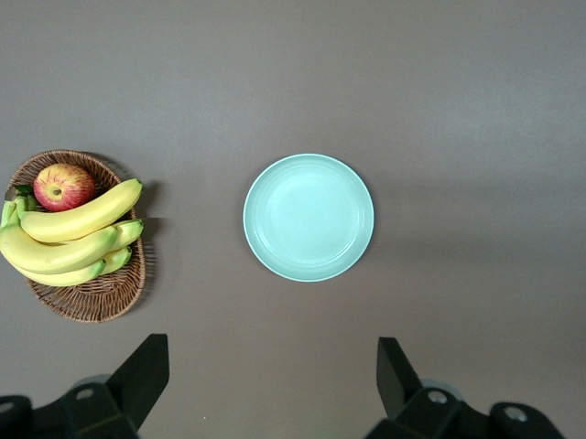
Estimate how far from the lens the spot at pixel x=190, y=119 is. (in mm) 541 mm or so.
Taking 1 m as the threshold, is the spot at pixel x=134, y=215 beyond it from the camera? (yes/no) No
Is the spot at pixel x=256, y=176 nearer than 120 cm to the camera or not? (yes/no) Yes
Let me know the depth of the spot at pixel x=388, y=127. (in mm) Looks like 534 mm.
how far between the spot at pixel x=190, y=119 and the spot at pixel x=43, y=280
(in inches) Looks like 12.6 in.
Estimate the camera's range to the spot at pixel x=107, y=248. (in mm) Roughly 500 mm from the viewpoint.
